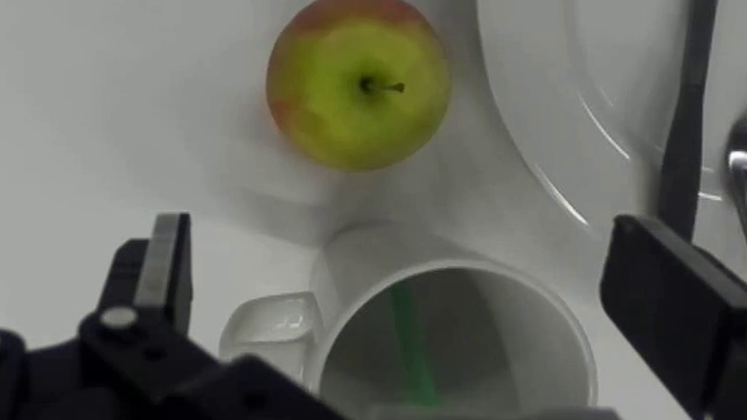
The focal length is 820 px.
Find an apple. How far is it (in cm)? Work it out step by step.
Pixel: (357, 71)
Edge pixels: (275, 121), (438, 40)
Span in the image = √((438 − 275)² + (121 − 40)²) = 182 px
Physical span ≈ 6.3 cm
Depth = focal length × physical span ÷ span in the image = 820 × 6.3 ÷ 182 = 28.4 cm
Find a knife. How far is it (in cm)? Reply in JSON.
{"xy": [678, 196], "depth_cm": 33.7}
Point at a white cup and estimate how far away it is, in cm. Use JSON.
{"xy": [505, 351], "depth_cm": 28.3}
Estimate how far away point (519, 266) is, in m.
0.354
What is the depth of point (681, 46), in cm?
33.8
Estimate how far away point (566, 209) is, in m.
0.335
